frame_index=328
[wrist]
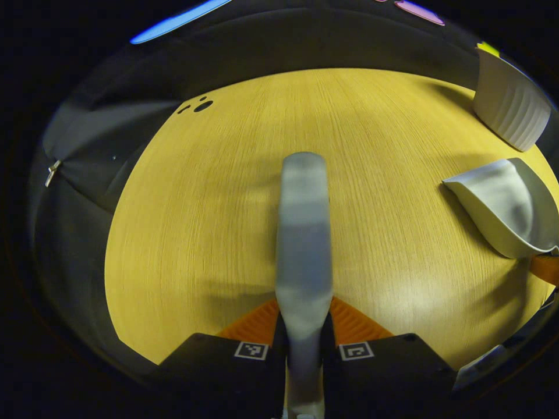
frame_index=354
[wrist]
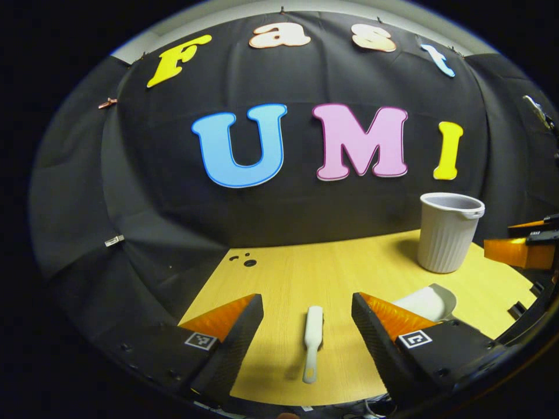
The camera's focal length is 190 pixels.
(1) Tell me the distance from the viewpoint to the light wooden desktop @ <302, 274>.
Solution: 54.4 cm.
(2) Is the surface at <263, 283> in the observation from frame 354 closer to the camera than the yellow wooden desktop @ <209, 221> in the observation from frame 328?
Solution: Nope.
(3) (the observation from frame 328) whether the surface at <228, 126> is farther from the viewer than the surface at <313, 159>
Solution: Yep.
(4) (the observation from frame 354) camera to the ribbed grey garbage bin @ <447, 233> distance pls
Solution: 34.3 cm.
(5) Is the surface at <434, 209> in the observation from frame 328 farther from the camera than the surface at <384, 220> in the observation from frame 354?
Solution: Nope.
